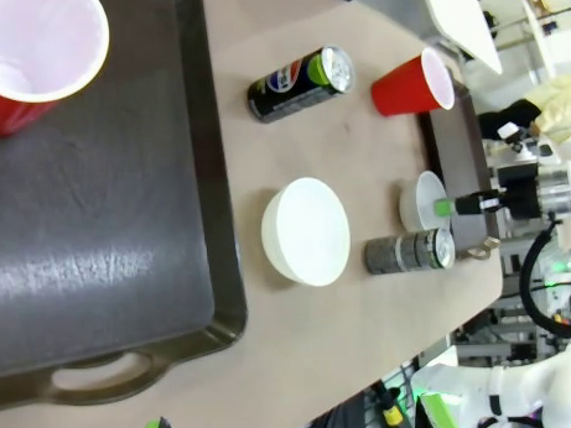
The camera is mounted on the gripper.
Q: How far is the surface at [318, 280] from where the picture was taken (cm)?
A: 44.5 centimeters from the camera.
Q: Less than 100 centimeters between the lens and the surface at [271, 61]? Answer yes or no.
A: Yes
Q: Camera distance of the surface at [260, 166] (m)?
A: It's about 0.487 meters away.
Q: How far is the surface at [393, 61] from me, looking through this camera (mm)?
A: 778 millimeters, roughly.
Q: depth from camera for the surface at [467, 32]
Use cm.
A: Depth: 123.5 centimeters.
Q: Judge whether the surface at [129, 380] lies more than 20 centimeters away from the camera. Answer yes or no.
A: Yes
